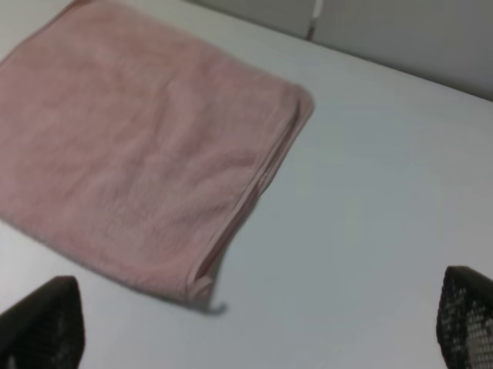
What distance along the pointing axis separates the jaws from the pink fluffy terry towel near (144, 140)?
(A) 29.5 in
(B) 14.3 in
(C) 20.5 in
B

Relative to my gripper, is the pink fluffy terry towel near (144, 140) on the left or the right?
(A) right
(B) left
B

